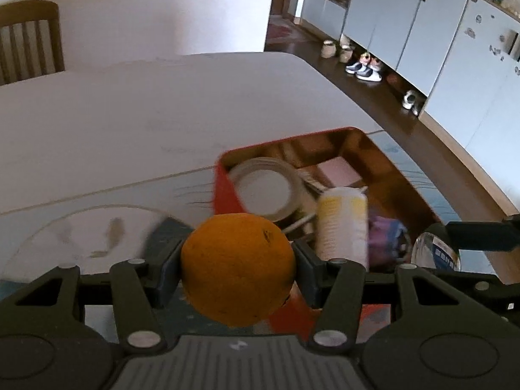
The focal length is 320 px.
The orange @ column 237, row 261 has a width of 0.047 m.
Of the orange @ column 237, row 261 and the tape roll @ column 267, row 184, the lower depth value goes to the orange.
